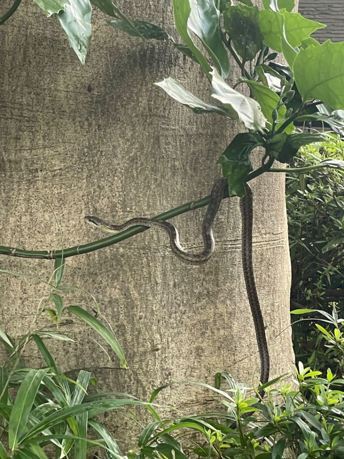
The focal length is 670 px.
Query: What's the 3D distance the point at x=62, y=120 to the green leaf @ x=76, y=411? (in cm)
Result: 64
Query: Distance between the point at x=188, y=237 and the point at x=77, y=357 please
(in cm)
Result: 36
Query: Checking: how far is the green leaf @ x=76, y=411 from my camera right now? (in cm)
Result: 117
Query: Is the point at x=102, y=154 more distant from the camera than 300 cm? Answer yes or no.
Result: no
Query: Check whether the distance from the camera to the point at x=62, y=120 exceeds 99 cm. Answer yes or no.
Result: yes
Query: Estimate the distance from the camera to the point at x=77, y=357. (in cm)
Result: 147
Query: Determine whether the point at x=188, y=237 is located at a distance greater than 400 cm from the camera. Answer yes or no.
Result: no
